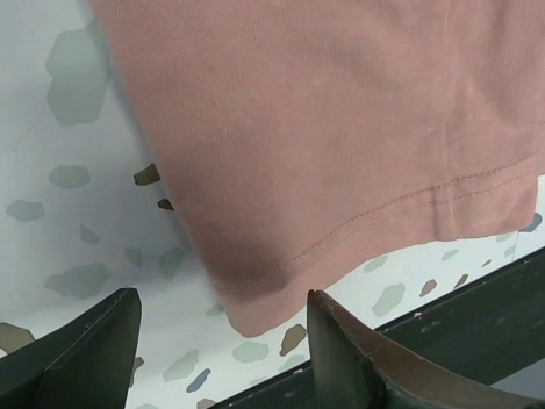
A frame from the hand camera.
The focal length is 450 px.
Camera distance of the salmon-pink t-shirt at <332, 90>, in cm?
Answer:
14.2 centimeters.
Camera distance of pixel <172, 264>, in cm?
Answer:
15.6 centimeters.
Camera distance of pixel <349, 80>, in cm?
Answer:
14.3 centimeters.
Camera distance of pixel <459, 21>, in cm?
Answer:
14.6 centimeters.
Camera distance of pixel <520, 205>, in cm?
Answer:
18.1 centimeters.
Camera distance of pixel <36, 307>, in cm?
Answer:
14.4 centimeters.
